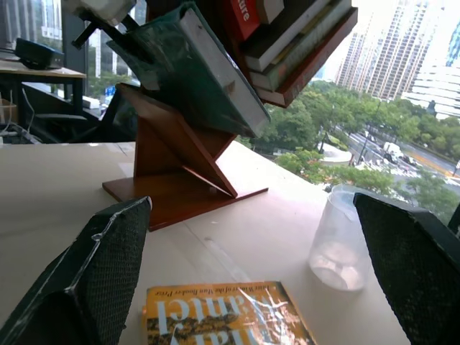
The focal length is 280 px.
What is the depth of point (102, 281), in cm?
6.6
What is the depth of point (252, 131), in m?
0.358
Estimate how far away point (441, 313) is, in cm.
6.2
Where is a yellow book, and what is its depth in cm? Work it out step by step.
Location: (238, 313)
Opposite edges: (145, 313), (297, 313)
Size in the image = 297 − 145 = 152 px
Actual size ≈ 15.2 cm
Distance from the camera = focal length × actual size ÷ size in the image = 280 × 15.2 ÷ 152 = 28.0 cm
